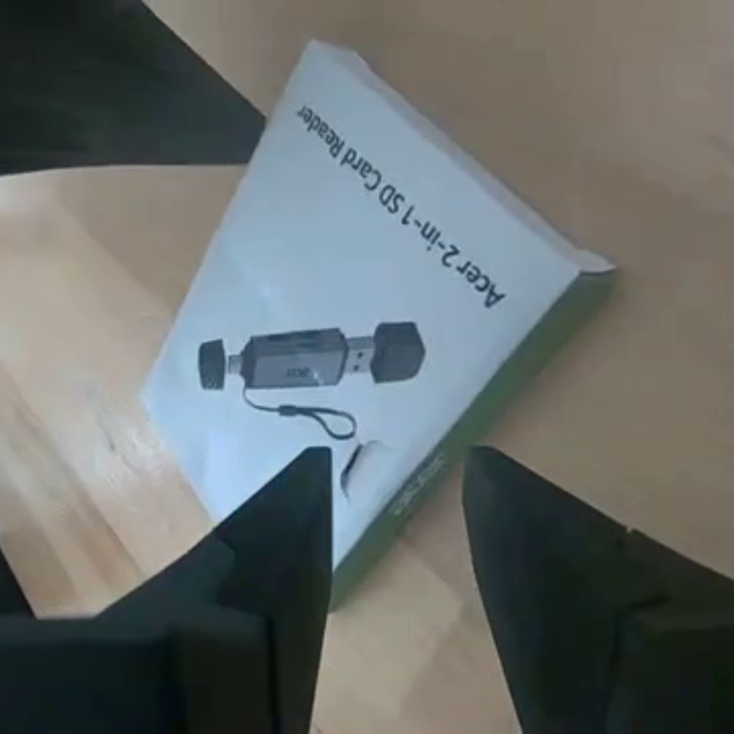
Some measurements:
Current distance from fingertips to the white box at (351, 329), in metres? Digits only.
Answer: 0.045
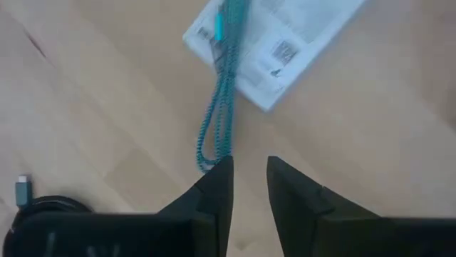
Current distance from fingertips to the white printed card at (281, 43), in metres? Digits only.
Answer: 0.094
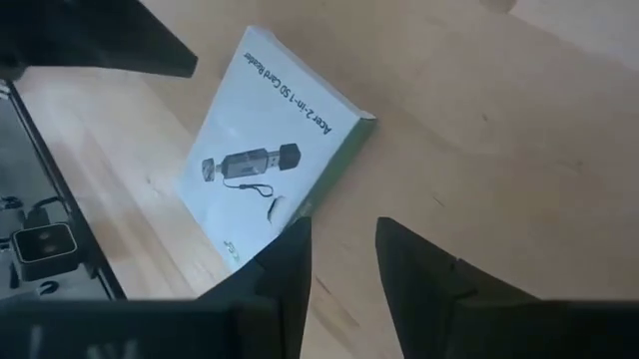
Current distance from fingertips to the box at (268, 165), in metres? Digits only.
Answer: 0.071
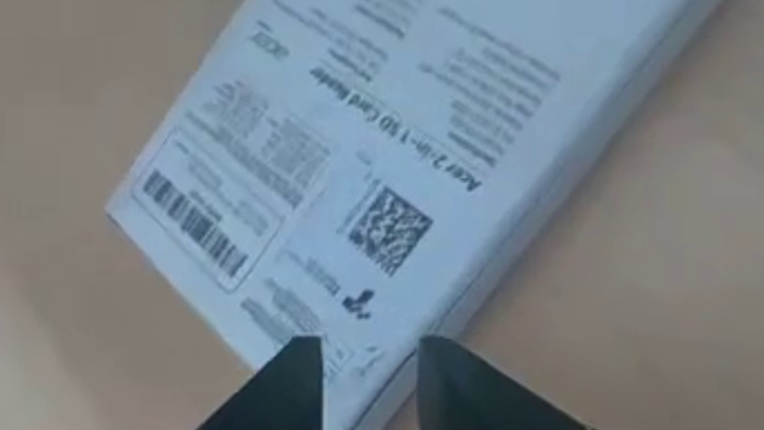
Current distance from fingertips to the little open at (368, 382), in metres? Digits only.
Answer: 0.024
